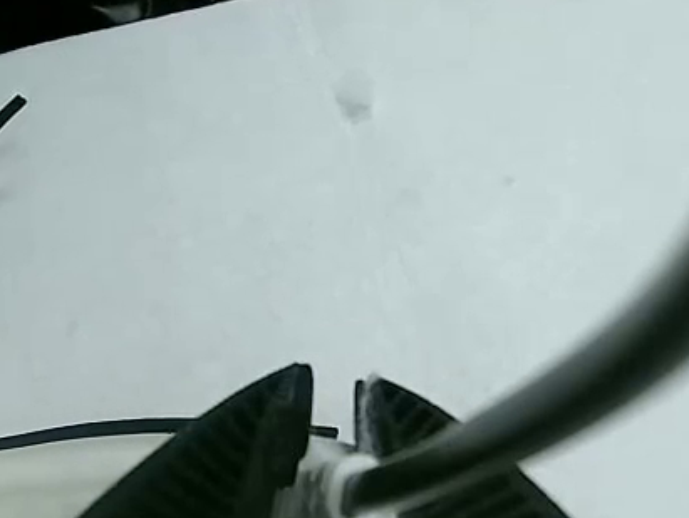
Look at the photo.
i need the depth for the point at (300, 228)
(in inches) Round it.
Approximately 13 inches.
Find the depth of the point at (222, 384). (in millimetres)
Approximately 290 millimetres.
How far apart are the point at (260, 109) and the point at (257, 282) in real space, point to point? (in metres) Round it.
Approximately 0.10 metres.
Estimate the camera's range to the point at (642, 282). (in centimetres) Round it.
Approximately 30 centimetres.
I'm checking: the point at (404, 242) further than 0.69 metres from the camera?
No.
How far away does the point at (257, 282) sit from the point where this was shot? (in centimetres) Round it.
Approximately 31 centimetres.
